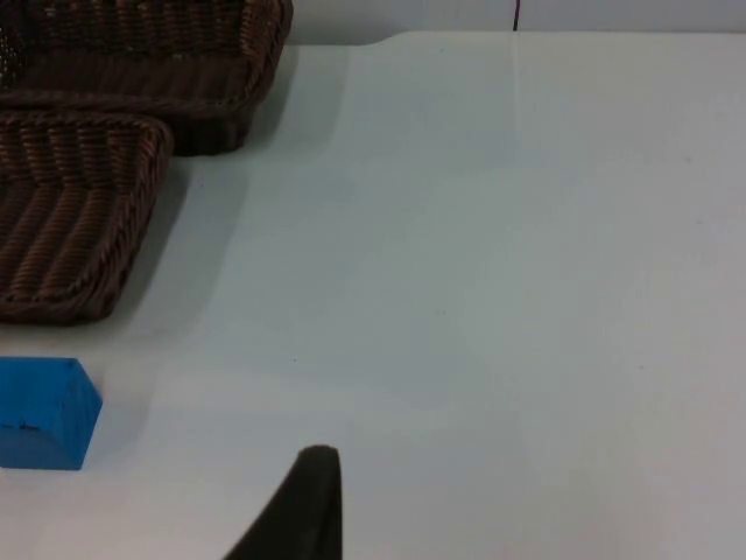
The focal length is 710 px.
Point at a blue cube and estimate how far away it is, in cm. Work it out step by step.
Pixel: (41, 414)
Opposite edges: (51, 358), (51, 469)
Span in the image = 469 - 358 = 111 px
True span ≈ 6.6 cm
Depth = focal length × true span / span in the image = 710 × 6.6 / 111 = 42.2 cm
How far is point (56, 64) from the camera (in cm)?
69.3
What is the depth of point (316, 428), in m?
0.442
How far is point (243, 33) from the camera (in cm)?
67.7
